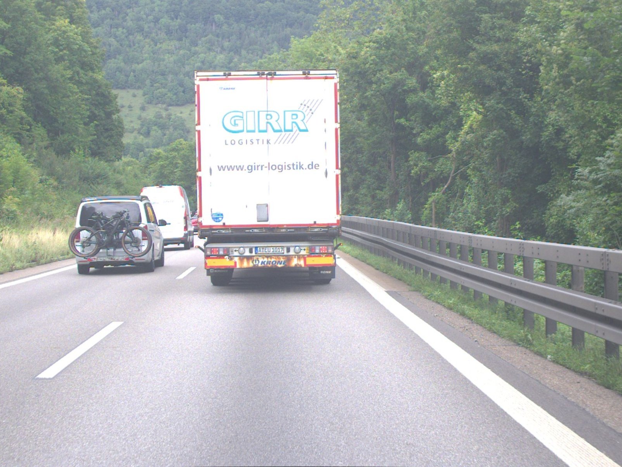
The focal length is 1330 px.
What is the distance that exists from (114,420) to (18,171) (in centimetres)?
5074

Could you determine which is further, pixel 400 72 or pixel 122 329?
pixel 400 72

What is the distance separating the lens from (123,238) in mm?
31514

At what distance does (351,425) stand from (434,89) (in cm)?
5375

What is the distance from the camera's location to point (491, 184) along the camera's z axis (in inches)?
1853

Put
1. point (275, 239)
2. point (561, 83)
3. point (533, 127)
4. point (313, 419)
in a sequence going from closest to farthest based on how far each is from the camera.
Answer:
1. point (313, 419)
2. point (275, 239)
3. point (561, 83)
4. point (533, 127)

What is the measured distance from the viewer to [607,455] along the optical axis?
27.2ft

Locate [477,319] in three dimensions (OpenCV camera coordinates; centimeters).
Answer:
(235, 120, 1876)

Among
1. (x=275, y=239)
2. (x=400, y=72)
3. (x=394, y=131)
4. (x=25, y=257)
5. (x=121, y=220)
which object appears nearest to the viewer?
(x=275, y=239)

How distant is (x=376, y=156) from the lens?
7688cm

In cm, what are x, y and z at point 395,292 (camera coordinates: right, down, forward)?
(152, 106, 2410)

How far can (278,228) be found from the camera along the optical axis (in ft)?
75.3

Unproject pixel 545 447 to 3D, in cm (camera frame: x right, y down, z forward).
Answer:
(150, 136, 854)

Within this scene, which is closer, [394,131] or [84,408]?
[84,408]

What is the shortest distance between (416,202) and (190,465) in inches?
2057

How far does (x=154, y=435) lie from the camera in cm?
884

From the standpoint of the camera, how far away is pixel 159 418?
9.65 m

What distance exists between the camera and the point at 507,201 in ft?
143

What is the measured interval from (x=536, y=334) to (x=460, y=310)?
5533mm

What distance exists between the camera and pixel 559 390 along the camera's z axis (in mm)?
11305

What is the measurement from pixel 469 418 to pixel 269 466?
2.49 meters

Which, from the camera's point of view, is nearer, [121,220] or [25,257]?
[121,220]

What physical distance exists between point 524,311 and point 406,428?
28.6 feet
